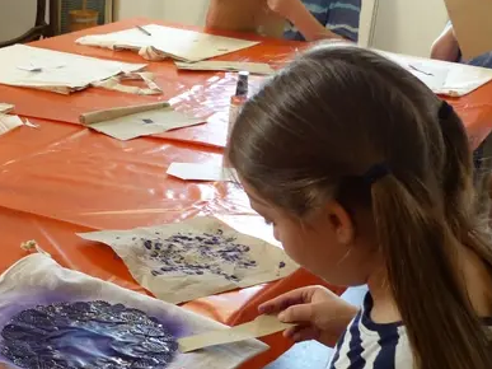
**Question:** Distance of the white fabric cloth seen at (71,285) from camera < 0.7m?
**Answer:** No

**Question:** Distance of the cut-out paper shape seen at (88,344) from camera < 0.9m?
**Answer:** No

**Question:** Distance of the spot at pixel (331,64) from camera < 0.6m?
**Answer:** No

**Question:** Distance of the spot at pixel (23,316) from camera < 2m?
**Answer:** Yes

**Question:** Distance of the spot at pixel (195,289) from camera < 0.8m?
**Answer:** No

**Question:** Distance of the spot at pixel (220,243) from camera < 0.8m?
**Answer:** No

